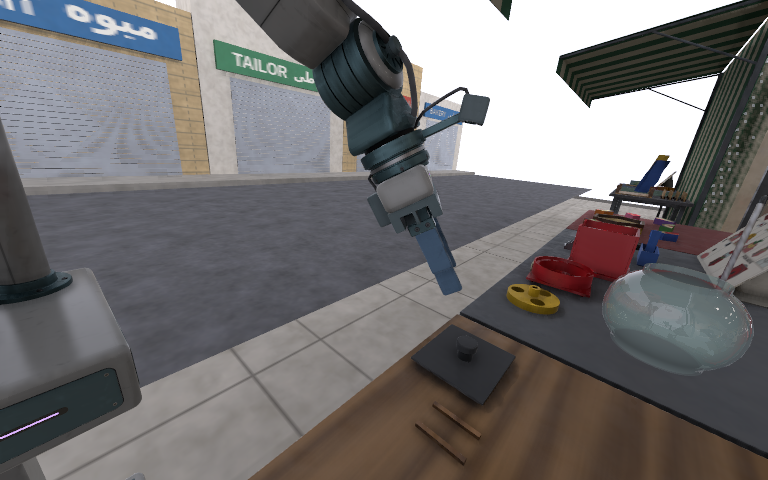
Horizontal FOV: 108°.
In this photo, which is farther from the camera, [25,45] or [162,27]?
[162,27]

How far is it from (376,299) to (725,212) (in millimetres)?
3178

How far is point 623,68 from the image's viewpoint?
139.36 inches

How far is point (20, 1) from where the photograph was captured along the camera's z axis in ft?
14.832

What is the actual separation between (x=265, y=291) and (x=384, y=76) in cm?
218.9

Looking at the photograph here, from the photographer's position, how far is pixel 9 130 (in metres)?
4.796

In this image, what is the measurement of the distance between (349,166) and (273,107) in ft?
11.049

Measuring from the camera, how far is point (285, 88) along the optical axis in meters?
8.085

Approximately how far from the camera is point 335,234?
3.638m

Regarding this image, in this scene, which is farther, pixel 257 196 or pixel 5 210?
pixel 257 196

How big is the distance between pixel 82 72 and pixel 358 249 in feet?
21.472

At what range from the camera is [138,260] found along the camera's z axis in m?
2.511

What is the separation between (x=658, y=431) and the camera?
334mm

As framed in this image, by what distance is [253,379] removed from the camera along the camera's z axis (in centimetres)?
136.7

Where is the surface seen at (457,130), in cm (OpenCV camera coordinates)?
(408.5, -608.6, 1560.5)

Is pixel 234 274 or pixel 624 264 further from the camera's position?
pixel 234 274

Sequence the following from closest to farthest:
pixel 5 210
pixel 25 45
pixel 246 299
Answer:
pixel 5 210 → pixel 246 299 → pixel 25 45

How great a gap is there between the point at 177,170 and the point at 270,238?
5168 millimetres

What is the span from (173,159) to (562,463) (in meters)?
8.359

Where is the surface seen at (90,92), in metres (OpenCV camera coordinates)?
(-5.598, -2.814, 5.356)

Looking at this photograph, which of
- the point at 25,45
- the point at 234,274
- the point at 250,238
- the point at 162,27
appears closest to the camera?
the point at 234,274

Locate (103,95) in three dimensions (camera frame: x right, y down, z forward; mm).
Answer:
(-5484, -2825, 5489)

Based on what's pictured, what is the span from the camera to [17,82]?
4.731 meters
